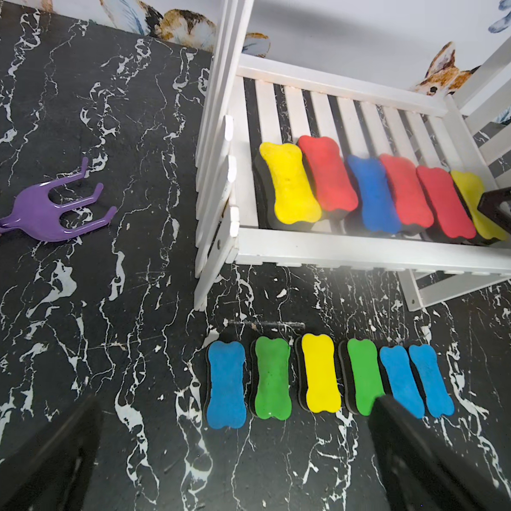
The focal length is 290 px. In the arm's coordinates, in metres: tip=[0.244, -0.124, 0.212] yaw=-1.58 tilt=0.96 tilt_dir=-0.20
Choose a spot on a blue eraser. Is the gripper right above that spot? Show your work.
Blue eraser: pixel (225, 354)
Where the gripper would land: (181, 407)
Error right in the image ≈ 0.037 m
Error up in the image ≈ 0.043 m
Image right, in the arm's axes = (cos(yaw), sin(yaw)) = (cos(-1.58), sin(-1.58)) = (-0.009, -1.000)
Image up, in the arm's axes = (-sin(yaw), cos(yaw)) = (1.000, -0.009)
Move = error right × image right + error up × image up = 0.037 × (-0.009, -1.000) + 0.043 × (1.000, -0.009) = (0.043, -0.037) m
Goal = tip + move = (0.244, -0.124) + (0.043, -0.037) = (0.287, -0.161) m
Distance to move = √(0.043² + (-0.037)²) = 0.057 m
Lined up (within 0.02 m)? 0.057 ≥ 0.02, so no
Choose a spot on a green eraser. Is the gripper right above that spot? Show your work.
Green eraser: pixel (273, 401)
Where the gripper would land: (181, 407)
Error right in the image ≈ 0.085 m
Error up in the image ≈ 0.004 m
Image right, in the arm's axes = (cos(yaw), sin(yaw)) = (cos(-1.58), sin(-1.58)) = (-0.009, -1.000)
Image up, in the arm's axes = (-sin(yaw), cos(yaw)) = (1.000, -0.009)
Move = error right × image right + error up × image up = 0.085 × (-0.009, -1.000) + 0.004 × (1.000, -0.009) = (0.003, -0.085) m
Goal = tip + move = (0.244, -0.124) + (0.003, -0.085) = (0.247, -0.209) m
Distance to move = √(0.003² + (-0.085)²) = 0.085 m
Lined up (within 0.02 m)? 0.085 ≥ 0.02, so no
